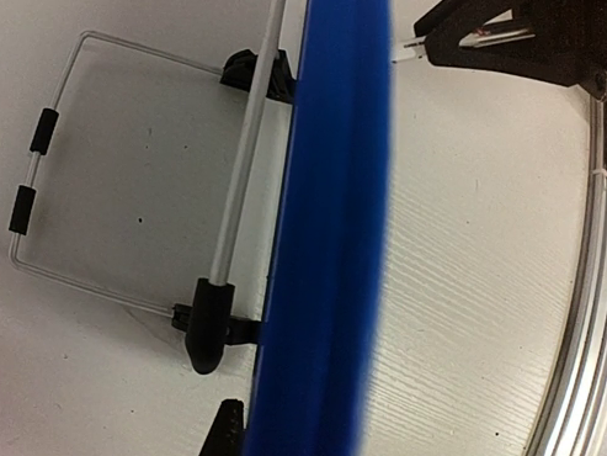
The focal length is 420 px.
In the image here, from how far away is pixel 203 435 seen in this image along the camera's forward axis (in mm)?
216

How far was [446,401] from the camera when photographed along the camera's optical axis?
270 mm

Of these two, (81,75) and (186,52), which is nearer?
(81,75)

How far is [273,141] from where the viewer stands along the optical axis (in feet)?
0.872

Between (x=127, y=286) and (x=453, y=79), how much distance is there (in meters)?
0.306

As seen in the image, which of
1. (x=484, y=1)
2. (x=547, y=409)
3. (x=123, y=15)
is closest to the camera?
(x=484, y=1)

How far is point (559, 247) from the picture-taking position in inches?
13.47

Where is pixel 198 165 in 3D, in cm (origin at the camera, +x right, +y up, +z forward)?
(-6.4, 3.8, 24.8)

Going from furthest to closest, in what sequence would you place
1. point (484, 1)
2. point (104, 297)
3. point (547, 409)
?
point (547, 409) > point (104, 297) > point (484, 1)

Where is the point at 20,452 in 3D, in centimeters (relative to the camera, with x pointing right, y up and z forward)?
(-15.6, -13.2, 17.7)

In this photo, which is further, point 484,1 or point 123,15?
point 123,15

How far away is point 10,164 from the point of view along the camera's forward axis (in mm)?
207

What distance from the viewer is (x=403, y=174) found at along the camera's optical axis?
295 mm

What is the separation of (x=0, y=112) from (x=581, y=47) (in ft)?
1.067

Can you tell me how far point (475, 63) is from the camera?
0.174 metres

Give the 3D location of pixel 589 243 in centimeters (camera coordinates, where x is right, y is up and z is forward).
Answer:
(28.7, -2.0, 35.6)

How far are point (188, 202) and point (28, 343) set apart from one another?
0.415 ft

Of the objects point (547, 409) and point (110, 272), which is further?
point (547, 409)

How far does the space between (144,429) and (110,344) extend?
0.052m

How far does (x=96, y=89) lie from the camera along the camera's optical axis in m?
0.235

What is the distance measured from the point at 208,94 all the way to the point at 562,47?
0.691 feet

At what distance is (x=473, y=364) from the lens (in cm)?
28.3
